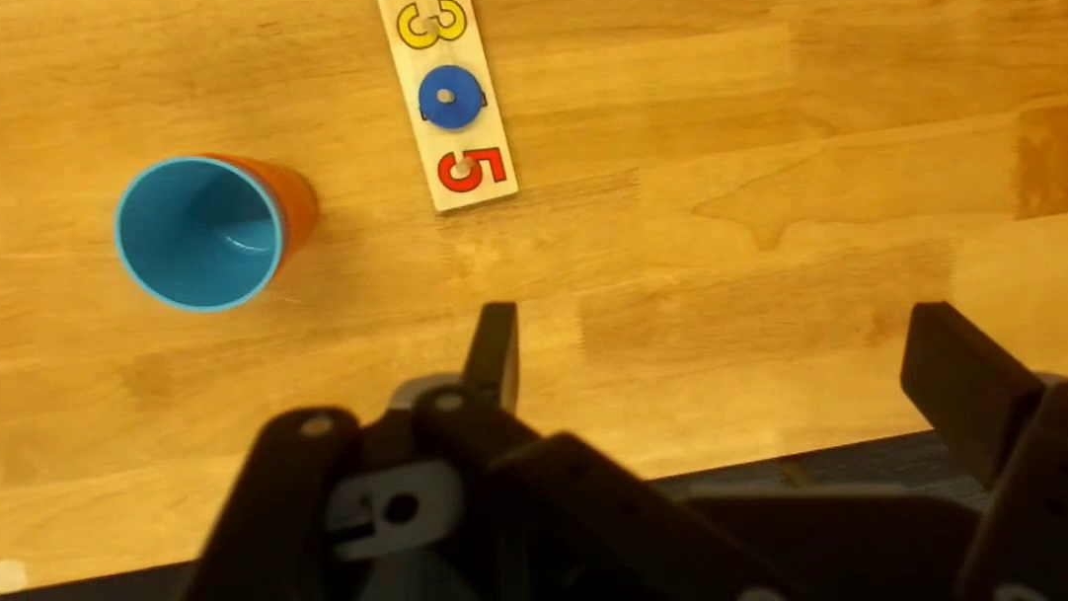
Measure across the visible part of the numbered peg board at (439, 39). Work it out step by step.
True size: about 5.4 cm
Opposite edges: (392, 53), (477, 29)
Size in pixels = sqrt((477 - 392)^2 + (53 - 29)^2) = 88 px
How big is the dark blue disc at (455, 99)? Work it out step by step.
True size: about 3.9 cm
Opposite edges: (422, 83), (479, 111)
Size in pixels = sqrt((479 - 422)^2 + (111 - 83)^2) = 64 px
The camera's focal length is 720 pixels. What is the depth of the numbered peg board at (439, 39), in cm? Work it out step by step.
Depth = focal length * true size / size in pixels = 720 * 5.4 / 88 = 44.2 cm
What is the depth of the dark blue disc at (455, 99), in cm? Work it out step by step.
Depth = focal length * true size / size in pixels = 720 * 3.9 / 64 = 43.9 cm
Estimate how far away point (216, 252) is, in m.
0.426
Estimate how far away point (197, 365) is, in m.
0.470
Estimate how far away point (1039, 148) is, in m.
0.494
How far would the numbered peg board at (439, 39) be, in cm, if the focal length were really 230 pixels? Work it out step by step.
Depth = focal length * true size / size in pixels = 230 * 5.4 / 88 = 14.1 cm
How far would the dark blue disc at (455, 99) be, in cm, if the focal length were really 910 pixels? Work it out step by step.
Depth = focal length * true size / size in pixels = 910 * 3.9 / 64 = 55.5 cm
